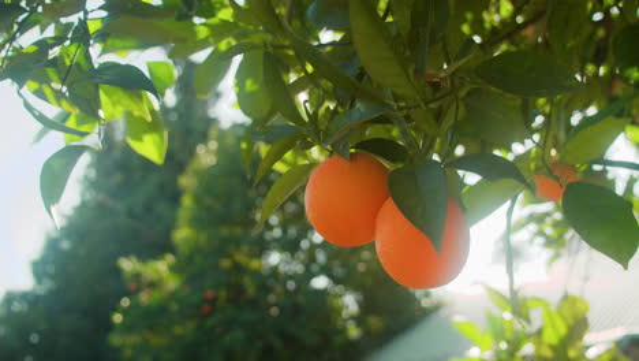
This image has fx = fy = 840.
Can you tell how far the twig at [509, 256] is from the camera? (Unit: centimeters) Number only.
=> 71.7
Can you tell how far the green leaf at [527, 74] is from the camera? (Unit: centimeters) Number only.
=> 65.2
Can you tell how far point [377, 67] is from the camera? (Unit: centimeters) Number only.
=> 63.8
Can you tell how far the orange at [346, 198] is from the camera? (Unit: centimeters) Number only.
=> 69.5
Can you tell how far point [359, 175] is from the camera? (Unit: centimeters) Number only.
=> 69.7
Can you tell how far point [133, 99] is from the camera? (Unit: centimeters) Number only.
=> 84.6
